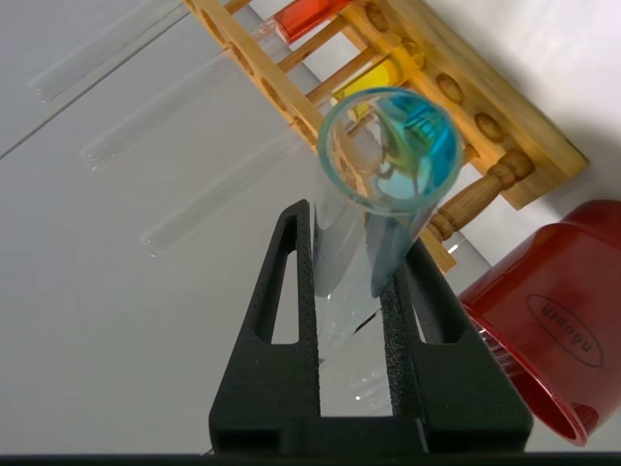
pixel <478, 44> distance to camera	20.2 cm.
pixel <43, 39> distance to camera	47.8 cm.
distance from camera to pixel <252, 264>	42.4 cm.
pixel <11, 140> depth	46.5 cm.
